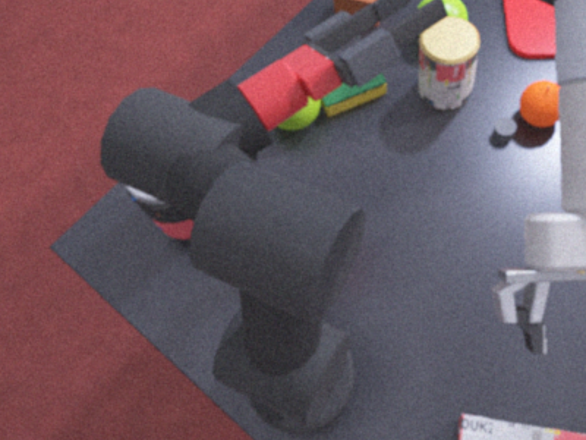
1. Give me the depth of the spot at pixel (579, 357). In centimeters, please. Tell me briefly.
It's roughly 67.5 centimetres from the lens.
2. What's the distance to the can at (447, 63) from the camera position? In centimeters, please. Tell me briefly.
72.9 centimetres from the camera.
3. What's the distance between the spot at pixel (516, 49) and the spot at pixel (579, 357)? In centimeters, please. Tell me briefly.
That's roughly 42.7 centimetres.
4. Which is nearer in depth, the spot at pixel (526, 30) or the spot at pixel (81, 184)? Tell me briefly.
The spot at pixel (526, 30) is the nearer one.
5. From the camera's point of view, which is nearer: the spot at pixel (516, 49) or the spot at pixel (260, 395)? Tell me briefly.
the spot at pixel (260, 395)
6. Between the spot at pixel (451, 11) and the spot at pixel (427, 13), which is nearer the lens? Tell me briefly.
The closer one is the spot at pixel (427, 13).
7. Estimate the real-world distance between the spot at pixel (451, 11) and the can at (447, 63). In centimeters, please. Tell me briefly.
Just about 12.7 centimetres.
